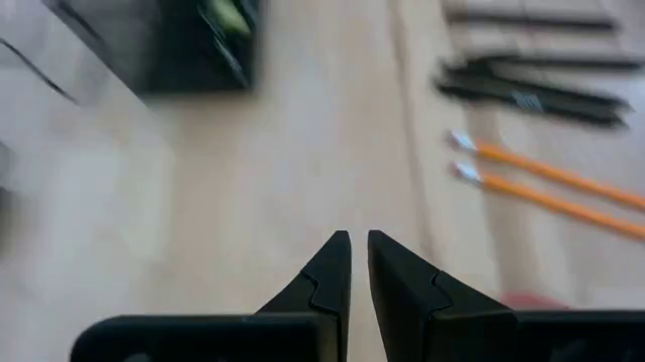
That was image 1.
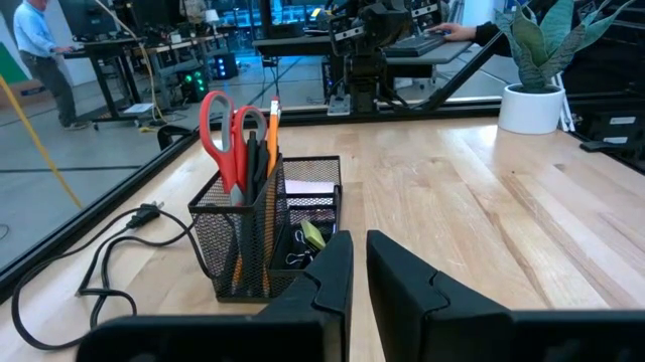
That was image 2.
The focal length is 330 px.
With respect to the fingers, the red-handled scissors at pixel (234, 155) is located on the left.
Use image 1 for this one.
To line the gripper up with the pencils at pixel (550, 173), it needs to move 6.0 inches to the right.
